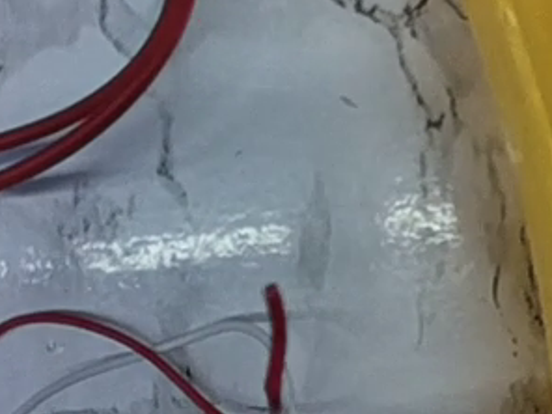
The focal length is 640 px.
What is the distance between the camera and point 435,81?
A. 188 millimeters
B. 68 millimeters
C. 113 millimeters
C. 113 millimeters
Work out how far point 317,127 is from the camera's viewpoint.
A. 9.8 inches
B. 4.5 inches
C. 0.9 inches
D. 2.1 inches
B. 4.5 inches
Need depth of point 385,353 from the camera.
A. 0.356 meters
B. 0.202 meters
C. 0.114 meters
C. 0.114 meters
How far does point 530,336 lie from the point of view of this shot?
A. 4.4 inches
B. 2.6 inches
A. 4.4 inches
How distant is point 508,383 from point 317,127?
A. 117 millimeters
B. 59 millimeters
B. 59 millimeters
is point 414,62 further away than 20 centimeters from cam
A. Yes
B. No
B. No
